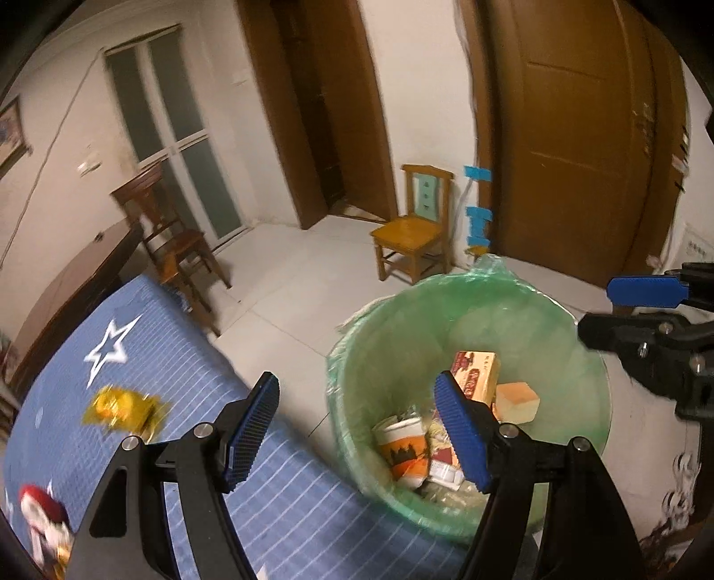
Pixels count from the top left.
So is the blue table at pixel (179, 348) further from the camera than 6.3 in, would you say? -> Yep.
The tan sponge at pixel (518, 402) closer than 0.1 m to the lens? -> Nope.
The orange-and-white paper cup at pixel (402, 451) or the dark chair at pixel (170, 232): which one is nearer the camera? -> It looks like the orange-and-white paper cup is nearer.
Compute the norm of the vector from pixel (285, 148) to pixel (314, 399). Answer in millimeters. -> Straight line: 1565 mm.
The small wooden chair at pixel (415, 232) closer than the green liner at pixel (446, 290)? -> Nope.
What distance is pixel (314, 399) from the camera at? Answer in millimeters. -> Depth: 975 mm.
